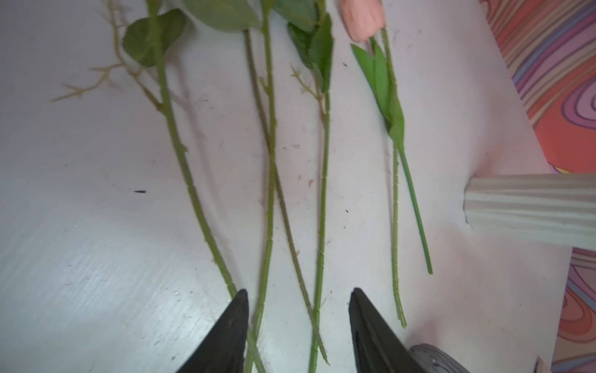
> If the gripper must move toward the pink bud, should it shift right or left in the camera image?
right
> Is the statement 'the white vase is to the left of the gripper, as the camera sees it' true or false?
false
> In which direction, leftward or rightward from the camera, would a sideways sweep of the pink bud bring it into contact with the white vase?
rightward
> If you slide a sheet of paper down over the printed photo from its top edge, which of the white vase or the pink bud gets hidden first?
the pink bud
